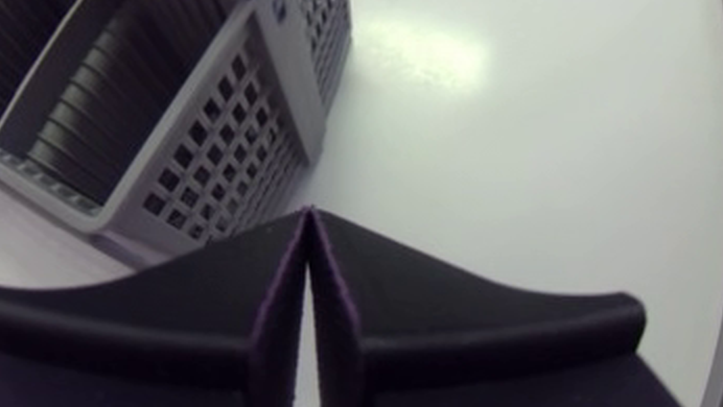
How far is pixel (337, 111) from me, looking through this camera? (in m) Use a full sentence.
Measured from the camera, pixel (337, 111) is 0.223 m away.
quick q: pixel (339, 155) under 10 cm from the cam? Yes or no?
no
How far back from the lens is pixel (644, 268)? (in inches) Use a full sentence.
The estimated depth of pixel (644, 268) from the camera is 7.6 in.
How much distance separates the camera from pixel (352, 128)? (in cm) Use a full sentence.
Relative to the camera, pixel (352, 128) sits at a depth of 22.1 cm.
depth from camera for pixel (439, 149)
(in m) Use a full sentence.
The estimated depth of pixel (439, 149) from the camera is 0.216 m.
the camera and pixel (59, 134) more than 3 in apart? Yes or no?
yes
